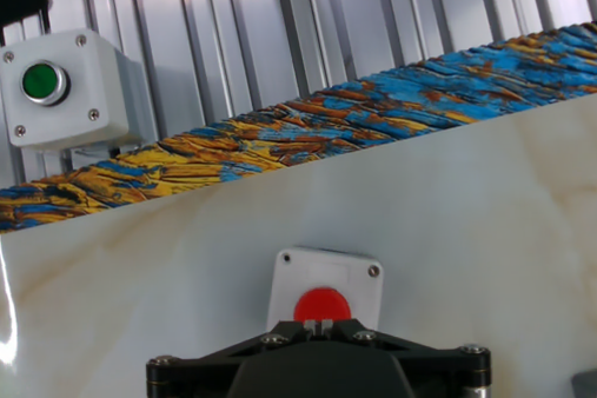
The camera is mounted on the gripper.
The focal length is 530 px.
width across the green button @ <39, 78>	0.9 inches
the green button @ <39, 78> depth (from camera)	13.9 inches
